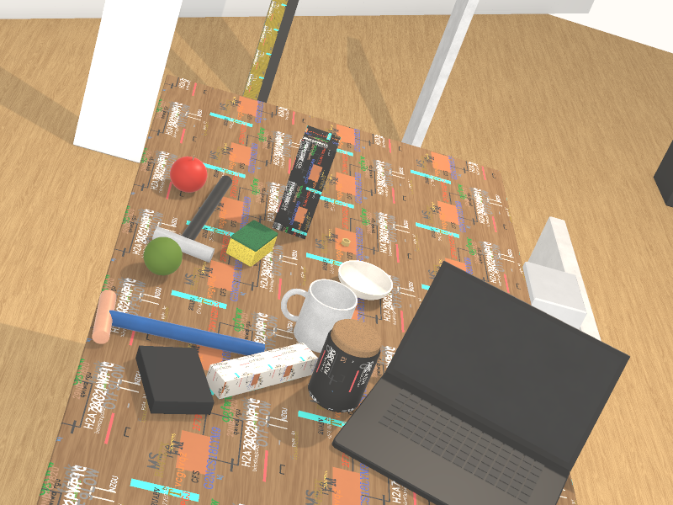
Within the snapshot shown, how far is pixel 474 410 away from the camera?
2.016 m

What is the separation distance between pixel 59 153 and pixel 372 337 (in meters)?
2.140

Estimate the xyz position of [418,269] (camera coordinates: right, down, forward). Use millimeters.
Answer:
(162, 34, 2384)

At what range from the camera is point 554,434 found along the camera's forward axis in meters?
1.990

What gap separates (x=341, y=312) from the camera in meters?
2.013

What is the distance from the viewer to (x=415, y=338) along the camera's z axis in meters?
2.047

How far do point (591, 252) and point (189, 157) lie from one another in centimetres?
236.7

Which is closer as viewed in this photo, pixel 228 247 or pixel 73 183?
pixel 228 247

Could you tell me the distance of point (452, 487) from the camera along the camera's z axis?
6.078 feet

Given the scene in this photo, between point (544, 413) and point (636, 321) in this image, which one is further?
point (636, 321)

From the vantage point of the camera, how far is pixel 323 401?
1923 millimetres

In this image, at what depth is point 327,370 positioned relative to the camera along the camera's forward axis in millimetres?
1899

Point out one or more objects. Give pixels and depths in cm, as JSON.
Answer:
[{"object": "box", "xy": [261, 370], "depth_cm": 190.2}, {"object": "mug", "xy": [320, 310], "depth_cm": 201.3}]

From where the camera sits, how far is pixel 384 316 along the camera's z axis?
220.8cm

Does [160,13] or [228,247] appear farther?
[160,13]

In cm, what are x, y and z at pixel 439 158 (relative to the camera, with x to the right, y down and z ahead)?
(24.2, -22.0, 283.4)

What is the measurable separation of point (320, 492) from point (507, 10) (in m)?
4.901

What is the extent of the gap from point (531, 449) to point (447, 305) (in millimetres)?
276
